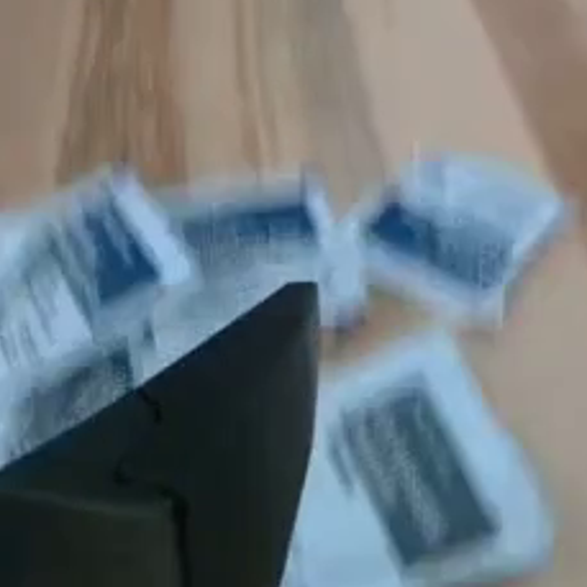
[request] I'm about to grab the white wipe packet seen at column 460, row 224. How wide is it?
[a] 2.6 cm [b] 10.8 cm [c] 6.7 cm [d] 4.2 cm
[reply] d
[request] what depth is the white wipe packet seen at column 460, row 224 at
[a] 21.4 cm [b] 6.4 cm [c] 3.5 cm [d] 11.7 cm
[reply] a
